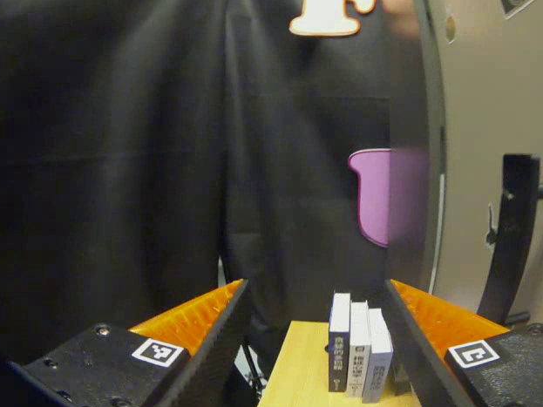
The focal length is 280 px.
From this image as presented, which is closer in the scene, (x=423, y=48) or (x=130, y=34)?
(x=423, y=48)

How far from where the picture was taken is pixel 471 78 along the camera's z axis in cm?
18.6

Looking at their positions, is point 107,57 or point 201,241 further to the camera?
point 201,241

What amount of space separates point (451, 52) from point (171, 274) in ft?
1.88

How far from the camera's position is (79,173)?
31.8 centimetres

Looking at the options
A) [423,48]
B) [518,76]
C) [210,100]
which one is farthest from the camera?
[210,100]

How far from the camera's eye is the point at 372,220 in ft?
2.25

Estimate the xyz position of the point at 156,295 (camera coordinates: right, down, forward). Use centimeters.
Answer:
(-20.6, 18.6, 43.9)

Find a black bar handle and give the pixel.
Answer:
(510, 237)

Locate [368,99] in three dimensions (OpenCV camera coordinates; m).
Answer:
(0.230, -0.282, 0.598)

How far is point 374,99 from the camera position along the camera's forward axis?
593mm

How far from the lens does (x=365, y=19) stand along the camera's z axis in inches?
20.87

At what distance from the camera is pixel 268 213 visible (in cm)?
72.0

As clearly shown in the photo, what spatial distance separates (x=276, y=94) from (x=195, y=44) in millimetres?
251

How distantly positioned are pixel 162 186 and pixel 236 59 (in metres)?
0.42

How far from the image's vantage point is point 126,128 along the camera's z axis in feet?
1.23

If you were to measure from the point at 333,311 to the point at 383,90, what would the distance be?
22.84 inches

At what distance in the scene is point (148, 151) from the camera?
1.387 feet
